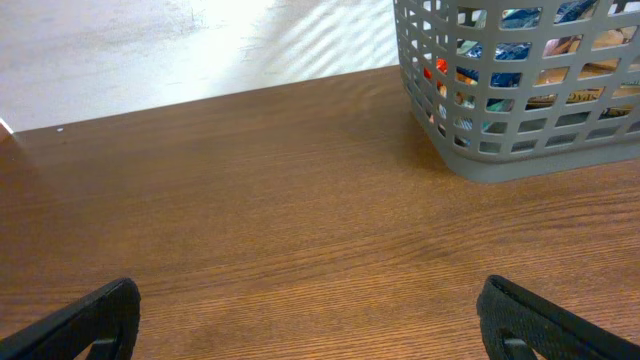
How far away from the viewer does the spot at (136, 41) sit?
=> Roughly 53.6 cm
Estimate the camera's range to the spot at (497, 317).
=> Roughly 8.1 cm
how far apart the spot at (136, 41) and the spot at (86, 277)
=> Roughly 40.3 cm
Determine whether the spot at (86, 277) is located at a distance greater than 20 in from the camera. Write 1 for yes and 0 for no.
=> 0
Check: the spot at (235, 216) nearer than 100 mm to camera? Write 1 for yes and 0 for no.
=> 0
